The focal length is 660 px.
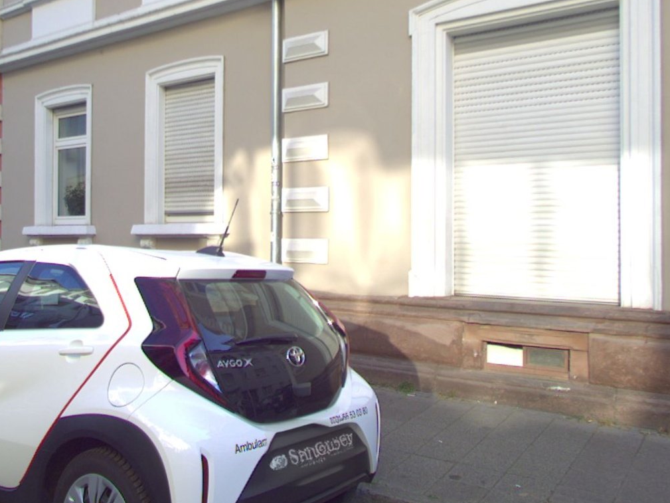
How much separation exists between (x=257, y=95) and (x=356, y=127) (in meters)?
1.48

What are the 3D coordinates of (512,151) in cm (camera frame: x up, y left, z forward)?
(89, -156, 635)

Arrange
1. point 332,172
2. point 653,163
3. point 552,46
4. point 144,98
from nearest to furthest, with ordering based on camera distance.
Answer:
point 653,163, point 552,46, point 332,172, point 144,98

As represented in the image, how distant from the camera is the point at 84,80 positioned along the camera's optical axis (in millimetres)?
8972

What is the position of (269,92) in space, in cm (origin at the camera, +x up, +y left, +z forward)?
(176, 74, 751)

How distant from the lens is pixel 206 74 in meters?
8.00

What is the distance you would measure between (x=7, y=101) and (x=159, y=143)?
3.48 meters

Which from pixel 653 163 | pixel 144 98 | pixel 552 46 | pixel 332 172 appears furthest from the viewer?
pixel 144 98

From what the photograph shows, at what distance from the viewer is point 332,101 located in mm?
6873

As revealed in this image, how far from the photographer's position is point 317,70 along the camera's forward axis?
22.9ft

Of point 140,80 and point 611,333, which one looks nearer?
point 611,333

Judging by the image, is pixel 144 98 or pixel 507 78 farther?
pixel 144 98

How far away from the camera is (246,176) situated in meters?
7.66

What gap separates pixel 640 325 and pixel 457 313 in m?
1.38

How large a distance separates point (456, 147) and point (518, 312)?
5.16 ft

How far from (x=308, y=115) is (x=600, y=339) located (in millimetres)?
3349

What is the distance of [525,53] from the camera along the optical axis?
628cm

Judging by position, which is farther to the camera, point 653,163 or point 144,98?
point 144,98

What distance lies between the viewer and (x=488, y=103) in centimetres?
647

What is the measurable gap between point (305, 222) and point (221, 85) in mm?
2080

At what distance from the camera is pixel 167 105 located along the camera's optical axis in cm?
847

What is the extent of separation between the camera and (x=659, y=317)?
557cm

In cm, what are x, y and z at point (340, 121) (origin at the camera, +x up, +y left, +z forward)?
(129, -4, 687)
